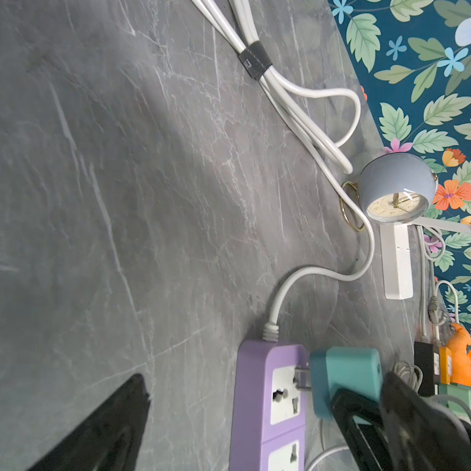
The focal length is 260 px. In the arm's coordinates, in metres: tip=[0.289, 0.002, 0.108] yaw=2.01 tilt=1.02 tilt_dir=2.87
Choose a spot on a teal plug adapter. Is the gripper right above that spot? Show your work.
Teal plug adapter: pixel (343, 367)
Spot straight below the gripper: (153, 354)
Offset right in the picture ≈ 0.097 m
Offset up in the picture ≈ -0.011 m
Picture right, in the arm's axes = (cos(yaw), sin(yaw)) = (cos(2.01), sin(2.01)) = (-0.425, 0.905)
Picture up, in the arm's axes = (-sin(yaw), cos(yaw)) = (-0.905, -0.425)
Move = offset right × picture right + offset up × picture up = 0.097 × (-0.425, 0.905) + (-0.011) × (-0.905, -0.425) = (-0.031, 0.092) m
New position = tip + move = (0.289, 0.002) + (-0.031, 0.092) = (0.258, 0.094) m
Length of the move = √((-0.031)² + 0.092²) = 0.097 m
Lined up (within 0.02 m)? 0.097 ≥ 0.02, so no
